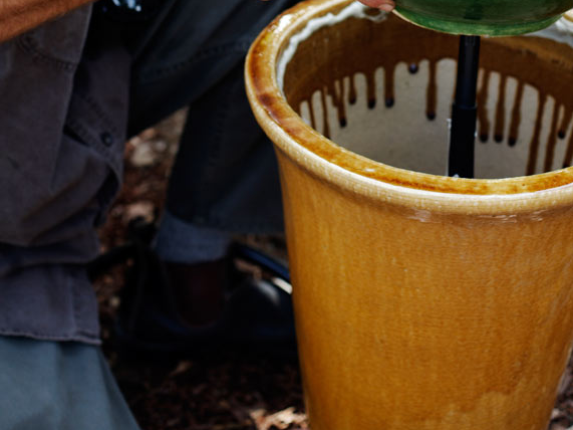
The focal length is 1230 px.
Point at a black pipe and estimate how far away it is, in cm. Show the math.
Pixel: (464, 110)
Opposite edges: (460, 176), (470, 36)
Apparent size = √((470 - 460)² + (176 - 36)²) = 140 px
Actual size ≈ 15.0 cm
Depth = focal length · actual size / apparent size = 1230 · 15.0 / 140 = 131.8 cm
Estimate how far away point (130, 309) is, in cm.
165.1
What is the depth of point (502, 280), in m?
1.164
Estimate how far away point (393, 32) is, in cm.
144.0
